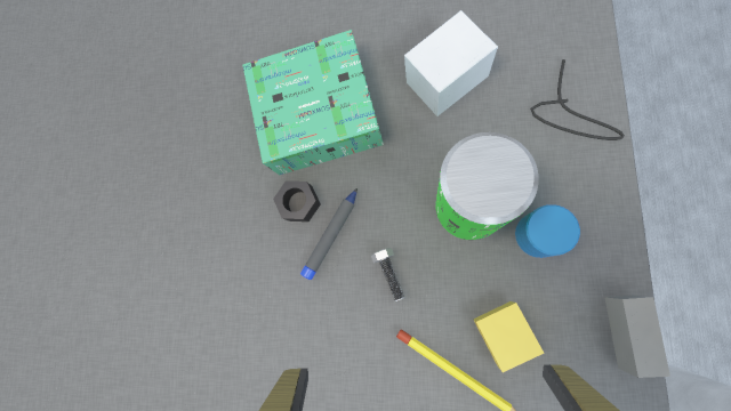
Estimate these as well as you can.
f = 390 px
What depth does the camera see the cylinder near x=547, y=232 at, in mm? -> 332mm from the camera.
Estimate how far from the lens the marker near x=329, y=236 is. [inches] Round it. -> The depth is 15in.
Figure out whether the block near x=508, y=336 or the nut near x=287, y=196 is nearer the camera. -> The block is closest.
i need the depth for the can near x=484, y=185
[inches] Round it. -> About 11in.
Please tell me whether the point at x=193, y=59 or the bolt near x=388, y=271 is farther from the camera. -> The more distant is the point at x=193, y=59.
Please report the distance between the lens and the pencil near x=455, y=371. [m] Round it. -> Depth: 0.36m.
